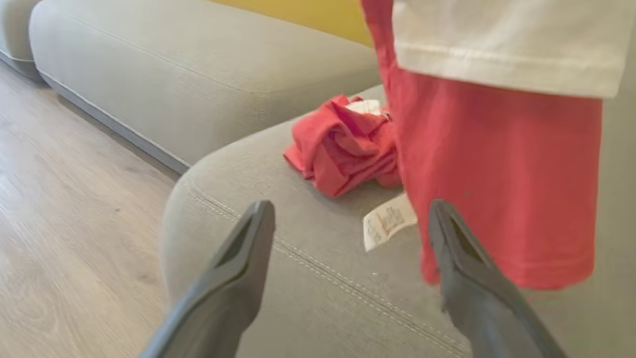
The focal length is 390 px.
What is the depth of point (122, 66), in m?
0.935
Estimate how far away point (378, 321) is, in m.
0.335
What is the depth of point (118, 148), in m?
1.134
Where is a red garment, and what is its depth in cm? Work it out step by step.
Position in the image: (341, 154)
Endpoints: (330, 100), (347, 190)
Size in pixels = √((347 − 330)² + (190 − 100)²) = 92 px
Actual size ≈ 9.3 cm
Depth = focal length × actual size ÷ size in pixels = 390 × 9.3 ÷ 92 = 39.4 cm
